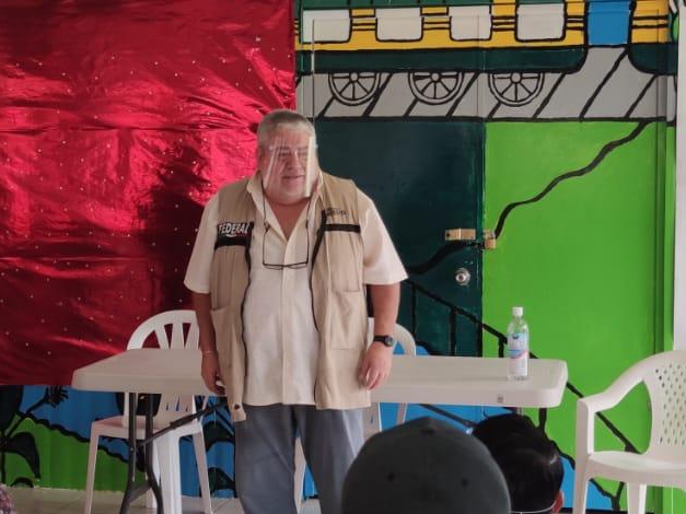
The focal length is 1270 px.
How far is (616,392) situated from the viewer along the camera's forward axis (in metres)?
4.58

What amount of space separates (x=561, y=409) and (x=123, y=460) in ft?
6.26

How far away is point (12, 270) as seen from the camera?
5571 mm

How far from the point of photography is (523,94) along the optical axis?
5.13m

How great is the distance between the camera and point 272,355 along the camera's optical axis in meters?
3.72

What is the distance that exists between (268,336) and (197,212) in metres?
1.82

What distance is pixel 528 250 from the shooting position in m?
5.15

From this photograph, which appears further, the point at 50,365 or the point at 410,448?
the point at 50,365

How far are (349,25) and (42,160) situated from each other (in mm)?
1462

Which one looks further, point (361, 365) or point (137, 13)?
point (137, 13)

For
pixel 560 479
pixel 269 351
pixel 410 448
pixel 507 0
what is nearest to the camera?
pixel 410 448

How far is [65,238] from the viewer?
18.2 feet

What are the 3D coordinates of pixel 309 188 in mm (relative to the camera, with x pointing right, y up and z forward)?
(-100, 202, 3768)

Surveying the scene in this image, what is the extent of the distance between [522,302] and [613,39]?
1105mm

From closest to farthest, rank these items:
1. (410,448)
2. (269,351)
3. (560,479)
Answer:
(410,448) < (560,479) < (269,351)

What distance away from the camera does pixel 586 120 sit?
5.07m

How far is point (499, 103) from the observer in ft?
16.9

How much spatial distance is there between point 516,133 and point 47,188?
2032mm

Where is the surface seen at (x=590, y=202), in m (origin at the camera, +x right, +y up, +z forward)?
(0.99, 0.22, 5.09)

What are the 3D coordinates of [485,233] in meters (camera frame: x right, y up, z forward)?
(0.58, 0.10, 5.19)

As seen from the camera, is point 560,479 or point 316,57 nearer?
point 560,479

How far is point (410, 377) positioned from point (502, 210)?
125 cm

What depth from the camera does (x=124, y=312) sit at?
18.0ft
